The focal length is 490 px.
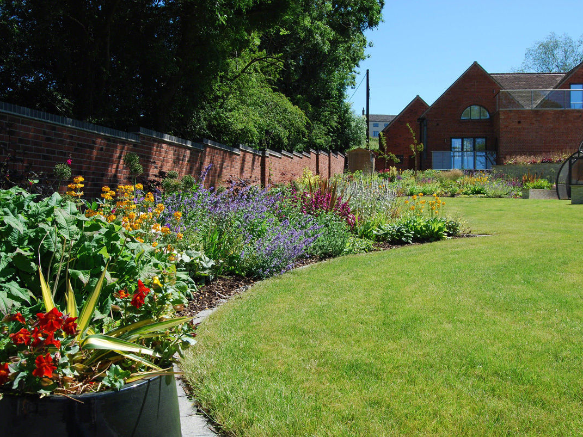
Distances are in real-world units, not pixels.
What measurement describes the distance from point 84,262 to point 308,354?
5.20 ft

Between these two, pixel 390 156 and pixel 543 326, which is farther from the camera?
pixel 390 156

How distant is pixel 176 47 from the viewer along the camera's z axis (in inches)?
379

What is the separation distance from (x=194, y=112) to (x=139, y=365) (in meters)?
10.3

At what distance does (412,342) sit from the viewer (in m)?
3.59

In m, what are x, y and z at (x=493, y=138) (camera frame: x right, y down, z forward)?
(13.16, -5.20, 31.89)

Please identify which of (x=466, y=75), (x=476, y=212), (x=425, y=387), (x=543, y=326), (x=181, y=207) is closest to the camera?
(x=425, y=387)

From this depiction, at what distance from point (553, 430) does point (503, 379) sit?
563 millimetres

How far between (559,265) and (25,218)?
5.91 metres

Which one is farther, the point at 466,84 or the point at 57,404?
the point at 466,84

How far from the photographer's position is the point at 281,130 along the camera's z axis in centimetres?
1728

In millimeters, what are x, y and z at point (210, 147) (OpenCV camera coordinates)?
(-1864, -1651, 11384)

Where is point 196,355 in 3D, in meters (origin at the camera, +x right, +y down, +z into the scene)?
(-0.66, 0.94, 3.39)

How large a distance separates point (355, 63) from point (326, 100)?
11.5 feet

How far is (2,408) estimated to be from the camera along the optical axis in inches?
67.3

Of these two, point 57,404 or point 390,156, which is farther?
point 390,156

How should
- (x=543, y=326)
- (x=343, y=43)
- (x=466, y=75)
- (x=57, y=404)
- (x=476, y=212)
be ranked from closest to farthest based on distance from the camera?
(x=57, y=404)
(x=543, y=326)
(x=476, y=212)
(x=343, y=43)
(x=466, y=75)

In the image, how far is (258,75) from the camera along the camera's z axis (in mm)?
16177

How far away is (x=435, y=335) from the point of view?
12.2 feet

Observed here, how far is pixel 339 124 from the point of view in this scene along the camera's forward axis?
1353 inches

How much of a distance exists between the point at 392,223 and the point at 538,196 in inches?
509

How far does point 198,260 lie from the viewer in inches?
209

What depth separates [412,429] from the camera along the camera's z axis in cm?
245
